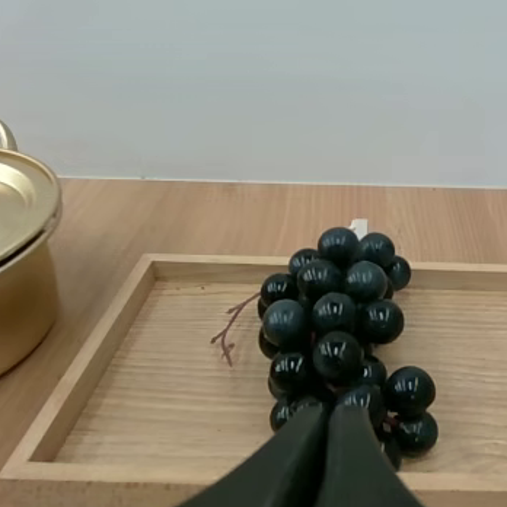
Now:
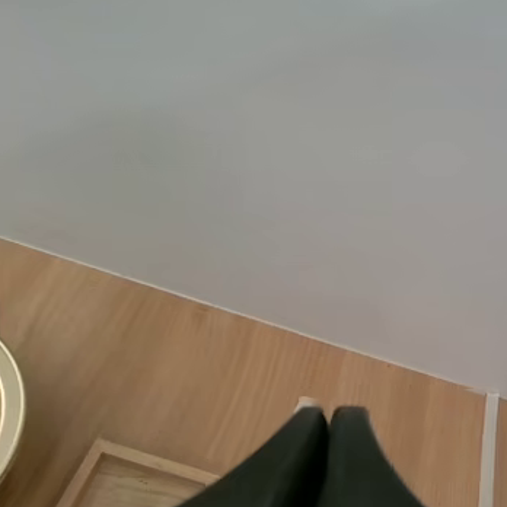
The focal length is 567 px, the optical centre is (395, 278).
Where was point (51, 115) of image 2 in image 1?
out of view
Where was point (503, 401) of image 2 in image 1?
out of view
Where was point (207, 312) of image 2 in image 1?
[235, 186]
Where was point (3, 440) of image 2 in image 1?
[40, 208]
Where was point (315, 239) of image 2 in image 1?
[319, 32]
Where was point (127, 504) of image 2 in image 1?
[191, 305]
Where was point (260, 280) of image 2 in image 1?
[278, 119]
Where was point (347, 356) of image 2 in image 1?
[389, 189]
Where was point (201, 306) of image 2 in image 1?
[228, 184]
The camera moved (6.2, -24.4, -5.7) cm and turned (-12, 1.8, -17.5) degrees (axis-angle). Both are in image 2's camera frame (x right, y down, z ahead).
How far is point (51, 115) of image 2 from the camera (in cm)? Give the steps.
Match in image 1: out of view, so can't triangulate
Depth ≈ 37.9 cm
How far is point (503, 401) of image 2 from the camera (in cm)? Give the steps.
Match in image 1: out of view, so can't triangulate
Depth ≈ 53.0 cm
